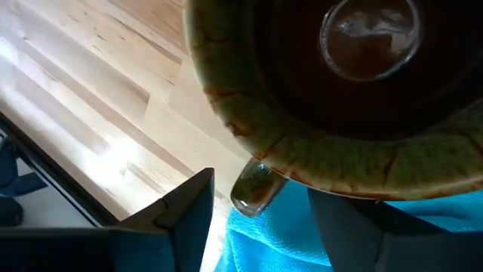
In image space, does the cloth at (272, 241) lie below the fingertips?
Yes.
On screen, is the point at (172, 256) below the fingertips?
Yes.
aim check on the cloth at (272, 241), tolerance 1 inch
No.
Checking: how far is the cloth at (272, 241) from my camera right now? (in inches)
Around 6 inches.
